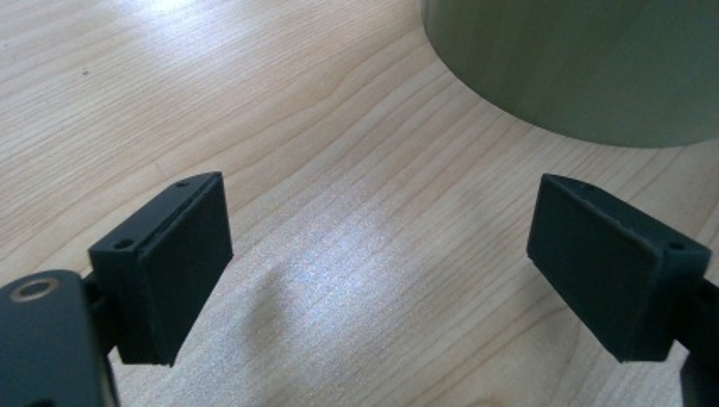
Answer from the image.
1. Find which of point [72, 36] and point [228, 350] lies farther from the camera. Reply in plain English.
Between point [228, 350] and point [72, 36], the one that lies farther from the camera is point [72, 36].
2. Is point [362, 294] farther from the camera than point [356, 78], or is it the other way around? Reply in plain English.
Between point [362, 294] and point [356, 78], the object deeper in the scene is point [356, 78].
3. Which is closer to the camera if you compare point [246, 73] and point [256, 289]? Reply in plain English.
Comparing point [246, 73] and point [256, 289], the smaller distance from the camera belongs to point [256, 289].
